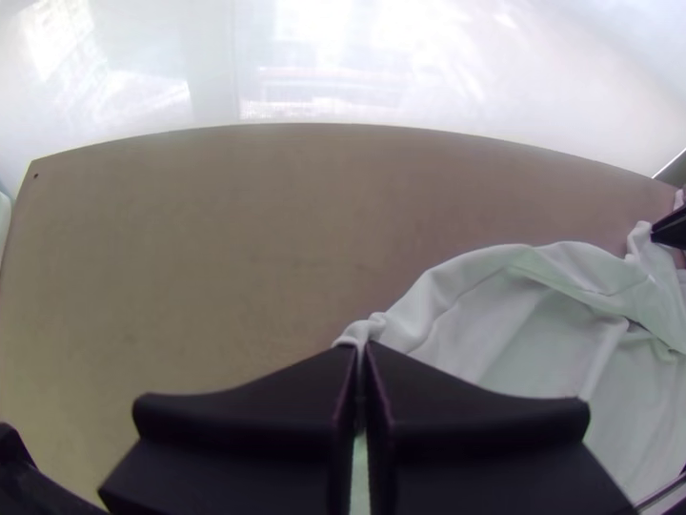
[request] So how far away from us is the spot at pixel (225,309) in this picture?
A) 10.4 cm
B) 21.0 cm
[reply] B)
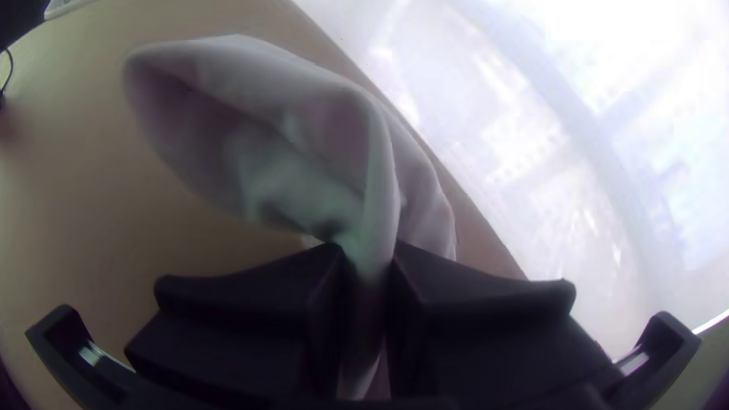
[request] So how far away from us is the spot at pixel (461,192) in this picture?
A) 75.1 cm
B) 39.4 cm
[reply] B)
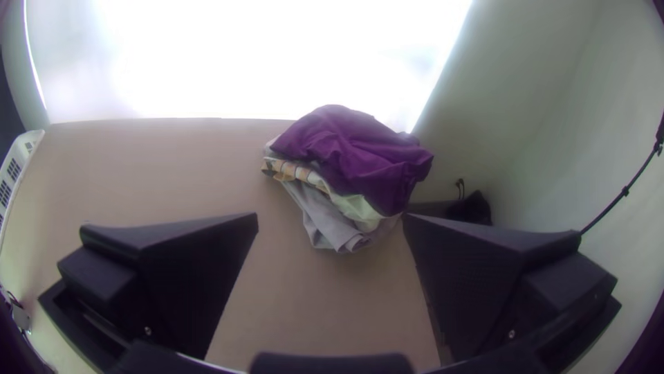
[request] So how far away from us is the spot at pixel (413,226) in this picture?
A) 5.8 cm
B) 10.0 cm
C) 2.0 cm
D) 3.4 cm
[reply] B)
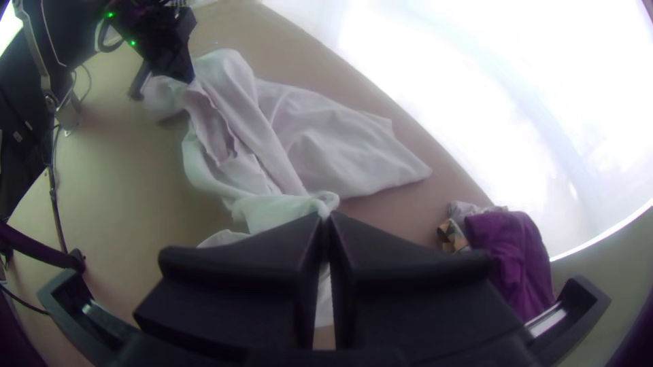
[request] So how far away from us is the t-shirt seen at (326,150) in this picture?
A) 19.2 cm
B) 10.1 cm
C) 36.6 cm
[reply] C)
